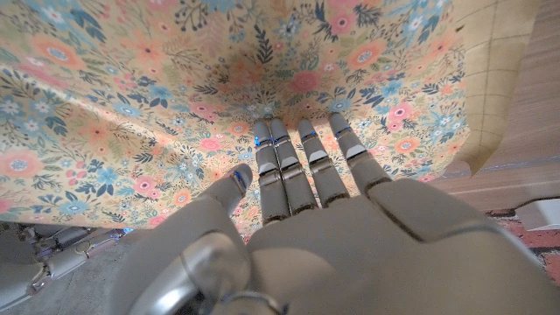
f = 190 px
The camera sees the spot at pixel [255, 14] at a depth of nine centimetres.
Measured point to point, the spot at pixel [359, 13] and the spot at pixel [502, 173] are thirty centimetres apart.
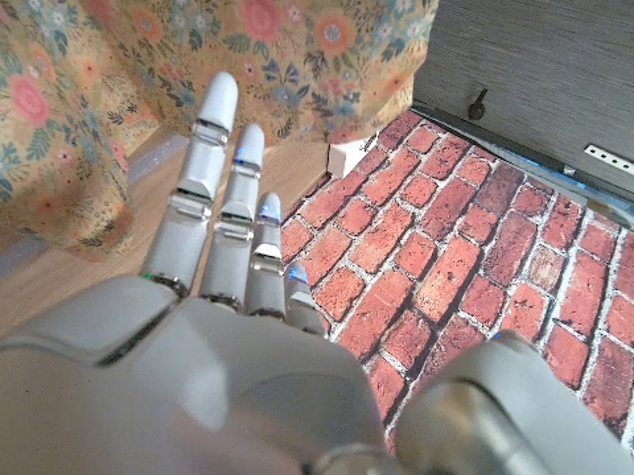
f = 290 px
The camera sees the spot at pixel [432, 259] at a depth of fifty-eight centimetres.
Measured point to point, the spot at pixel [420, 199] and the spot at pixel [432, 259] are fourteen centimetres apart.
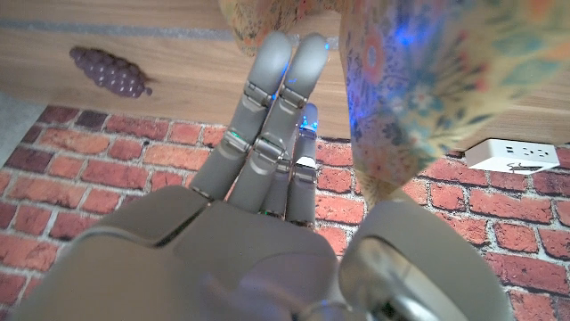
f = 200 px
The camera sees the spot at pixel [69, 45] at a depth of thirty-eight centimetres.
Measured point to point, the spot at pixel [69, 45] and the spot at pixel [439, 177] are eighty-five centimetres apart.
